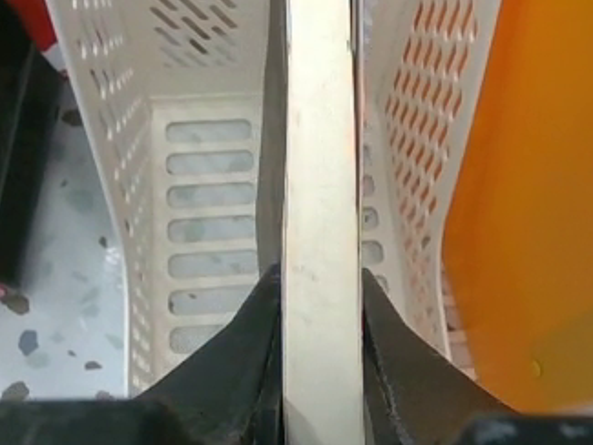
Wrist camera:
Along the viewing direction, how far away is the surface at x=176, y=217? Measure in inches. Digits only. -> 18.5
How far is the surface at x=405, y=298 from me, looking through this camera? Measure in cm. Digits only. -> 45.3
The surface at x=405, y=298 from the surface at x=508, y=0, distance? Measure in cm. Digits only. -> 22.6
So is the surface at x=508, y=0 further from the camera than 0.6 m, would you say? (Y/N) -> N
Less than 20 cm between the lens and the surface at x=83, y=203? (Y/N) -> N
